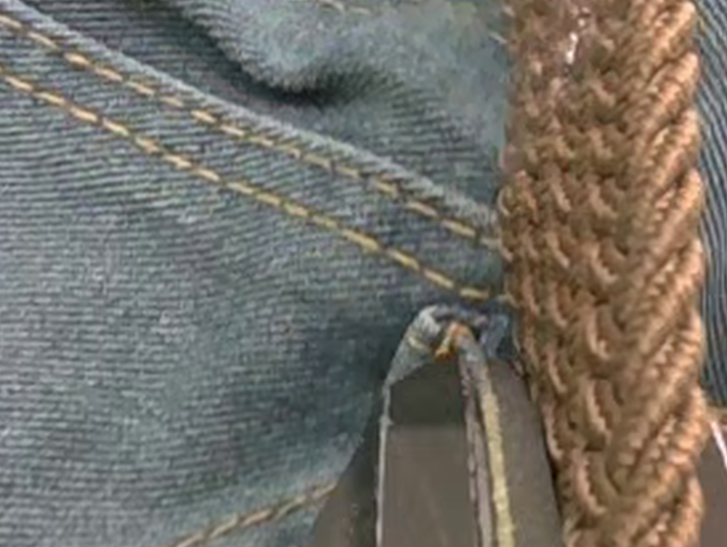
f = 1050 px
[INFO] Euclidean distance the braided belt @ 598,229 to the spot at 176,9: 6 cm
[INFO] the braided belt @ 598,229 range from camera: 7 cm
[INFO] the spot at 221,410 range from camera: 10 cm
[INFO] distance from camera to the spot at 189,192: 11 cm
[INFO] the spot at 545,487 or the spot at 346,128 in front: the spot at 545,487
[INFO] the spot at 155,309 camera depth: 10 cm
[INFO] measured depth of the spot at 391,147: 11 cm
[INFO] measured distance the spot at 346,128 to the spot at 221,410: 3 cm
